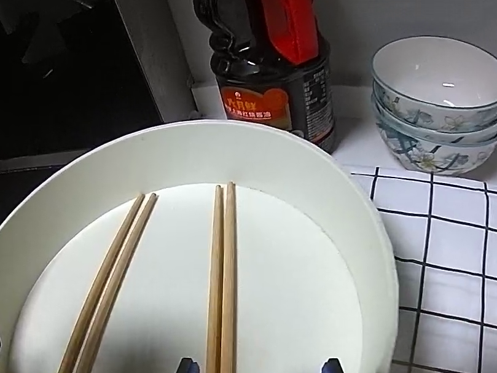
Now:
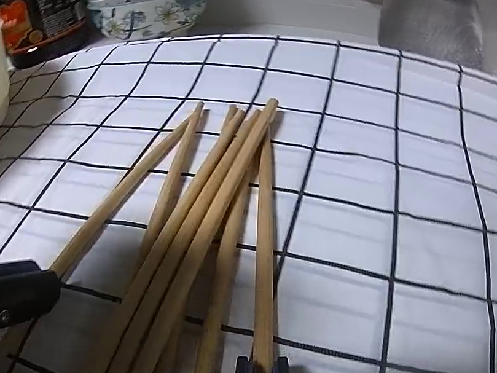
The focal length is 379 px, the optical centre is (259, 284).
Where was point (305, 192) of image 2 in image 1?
out of view
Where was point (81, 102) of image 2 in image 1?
[433, 276]
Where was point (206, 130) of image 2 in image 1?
out of view
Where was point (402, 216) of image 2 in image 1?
out of view
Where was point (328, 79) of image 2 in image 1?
out of view
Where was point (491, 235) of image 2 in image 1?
out of view
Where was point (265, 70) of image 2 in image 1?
out of view
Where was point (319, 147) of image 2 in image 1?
out of view
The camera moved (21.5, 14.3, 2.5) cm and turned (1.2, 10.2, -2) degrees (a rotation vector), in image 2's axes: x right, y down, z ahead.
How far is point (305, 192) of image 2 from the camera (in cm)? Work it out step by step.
Same point in image 1: out of view, so can't triangulate
Depth ≈ 18.1 cm
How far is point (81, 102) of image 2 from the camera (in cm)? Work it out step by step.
Same point in image 1: (433, 276)
Lens distortion: too large to triangulate
Depth ≈ 24.4 cm
